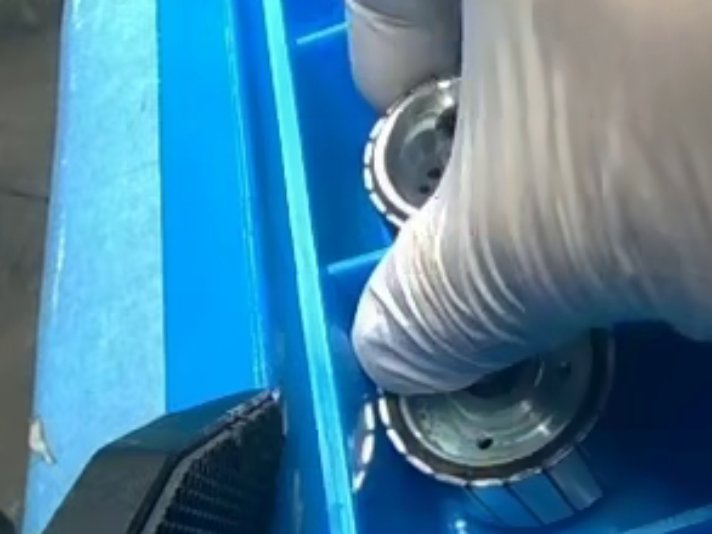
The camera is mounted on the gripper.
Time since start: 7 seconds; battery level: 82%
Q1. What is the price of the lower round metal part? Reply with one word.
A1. Unknown

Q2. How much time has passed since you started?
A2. 7 seconds

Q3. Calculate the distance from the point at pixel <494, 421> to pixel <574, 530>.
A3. About 24mm

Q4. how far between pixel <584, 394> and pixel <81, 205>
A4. About 132mm

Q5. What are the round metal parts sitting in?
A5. They are sitting in a blue container with raised dividers.

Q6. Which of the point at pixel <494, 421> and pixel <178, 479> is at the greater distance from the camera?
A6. The point at pixel <494, 421>

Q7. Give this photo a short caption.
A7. Gloved hand reaching for round metal parts

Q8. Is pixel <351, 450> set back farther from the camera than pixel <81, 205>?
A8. No

